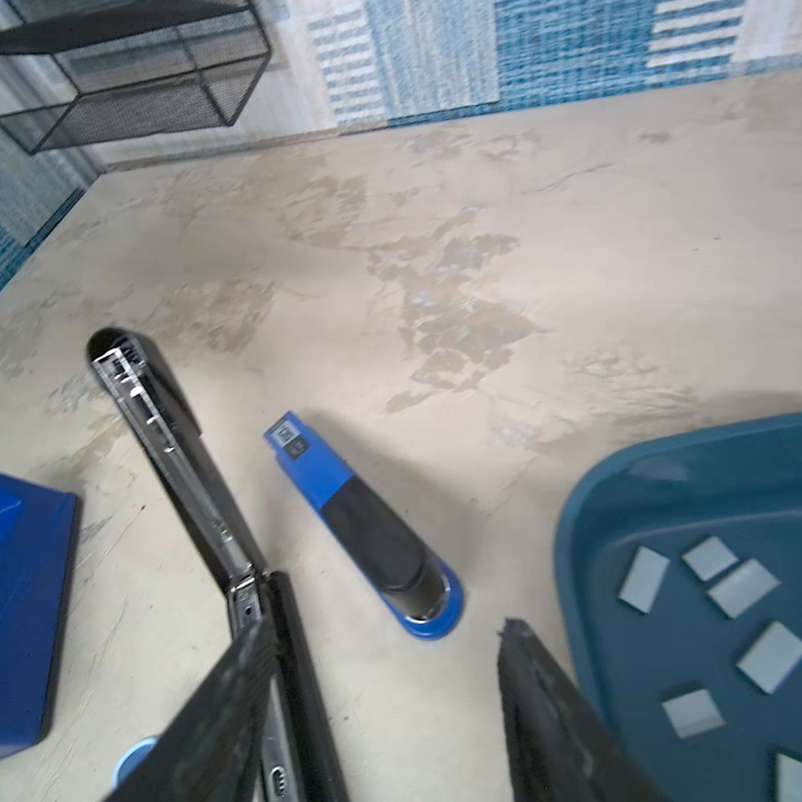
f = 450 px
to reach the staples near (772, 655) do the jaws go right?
Yep

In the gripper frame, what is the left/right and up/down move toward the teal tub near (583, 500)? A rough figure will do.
Shift 8 cm right and 3 cm down.

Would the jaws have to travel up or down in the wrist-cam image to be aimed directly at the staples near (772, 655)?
The gripper should go down.

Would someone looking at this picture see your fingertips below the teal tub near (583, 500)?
Yep.

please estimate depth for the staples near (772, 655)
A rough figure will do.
Its depth is about 18 cm.

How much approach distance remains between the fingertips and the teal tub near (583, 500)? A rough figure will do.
8 cm.

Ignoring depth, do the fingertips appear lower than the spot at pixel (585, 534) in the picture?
Yep.

